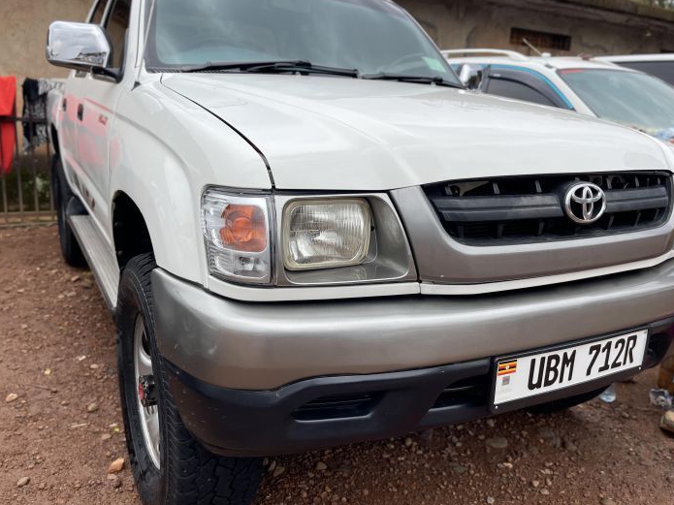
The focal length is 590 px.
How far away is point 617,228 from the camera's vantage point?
67.4 inches

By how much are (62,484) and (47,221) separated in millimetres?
4006

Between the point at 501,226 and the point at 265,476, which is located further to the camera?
the point at 265,476

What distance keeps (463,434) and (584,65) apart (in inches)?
135

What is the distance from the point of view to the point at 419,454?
235 cm

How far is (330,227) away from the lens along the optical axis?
1.39 meters

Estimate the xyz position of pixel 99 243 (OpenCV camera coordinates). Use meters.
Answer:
(-1.20, -0.04, 3.04)

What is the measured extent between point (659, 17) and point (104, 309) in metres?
10.9

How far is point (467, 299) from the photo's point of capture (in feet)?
4.80

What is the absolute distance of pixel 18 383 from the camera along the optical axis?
2.75 m

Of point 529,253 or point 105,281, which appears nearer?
point 529,253

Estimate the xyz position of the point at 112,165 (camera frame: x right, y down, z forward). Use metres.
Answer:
(-0.81, -0.32, 2.16)

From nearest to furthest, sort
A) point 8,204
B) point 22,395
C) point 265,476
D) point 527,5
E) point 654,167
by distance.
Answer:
point 654,167, point 265,476, point 22,395, point 8,204, point 527,5

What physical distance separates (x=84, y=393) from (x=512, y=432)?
1.89m

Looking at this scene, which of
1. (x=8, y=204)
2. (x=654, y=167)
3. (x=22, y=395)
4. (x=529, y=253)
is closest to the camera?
(x=529, y=253)

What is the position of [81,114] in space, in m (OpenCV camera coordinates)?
(-1.27, -0.69, 2.99)

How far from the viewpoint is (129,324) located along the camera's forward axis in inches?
75.2

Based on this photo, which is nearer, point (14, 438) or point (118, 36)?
point (14, 438)

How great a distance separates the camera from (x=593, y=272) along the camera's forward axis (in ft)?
5.37

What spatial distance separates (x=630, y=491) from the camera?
219cm

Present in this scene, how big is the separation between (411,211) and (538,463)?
148 centimetres

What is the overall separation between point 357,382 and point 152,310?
572 millimetres

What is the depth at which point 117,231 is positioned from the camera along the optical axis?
2.11m
